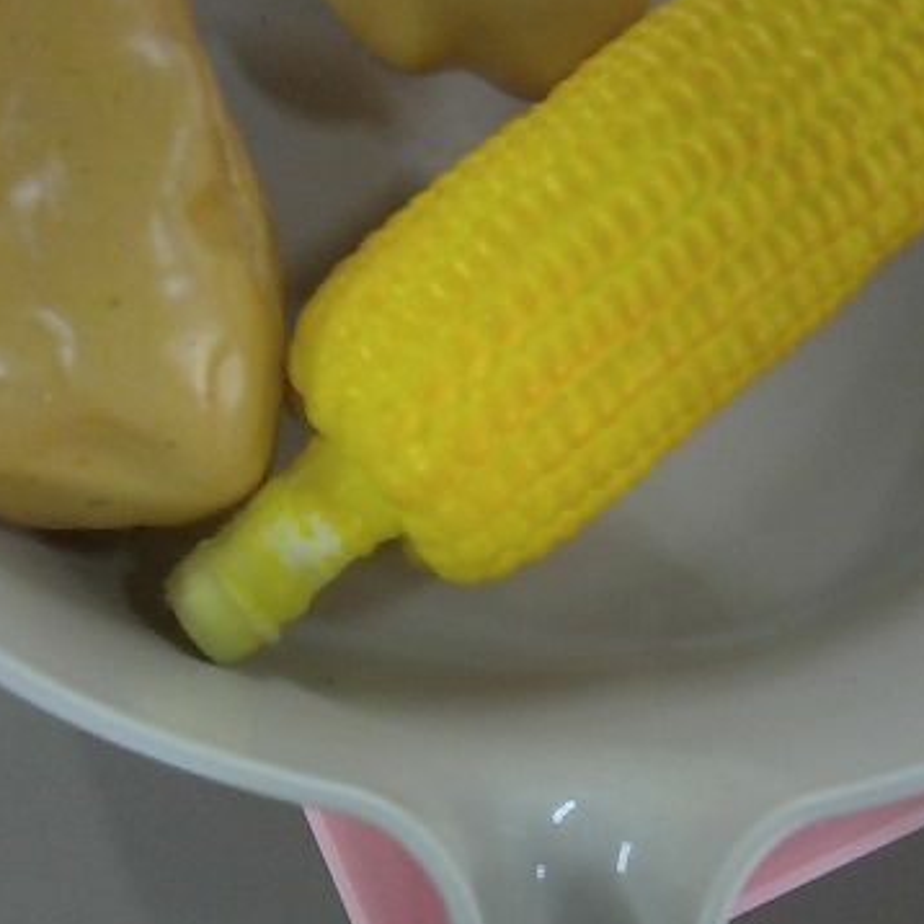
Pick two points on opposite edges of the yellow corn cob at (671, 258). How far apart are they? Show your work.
True size ≈ 4.7 cm
Endpoints: (543, 104), (764, 370)
Size in pixels = √((764 − 543)² + (370 − 104)²) = 346 px
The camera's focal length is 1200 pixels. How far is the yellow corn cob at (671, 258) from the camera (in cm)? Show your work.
Distance from the camera = focal length × true size ÷ size in pixels = 1200 × 4.7 ÷ 346 = 16.3 cm
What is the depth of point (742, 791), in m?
0.15
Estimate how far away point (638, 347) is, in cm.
15.6
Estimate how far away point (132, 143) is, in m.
0.15
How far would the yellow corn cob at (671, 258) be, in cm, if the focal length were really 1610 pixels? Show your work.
Distance from the camera = focal length × true size ÷ size in pixels = 1610 × 4.7 ÷ 346 = 21.9 cm
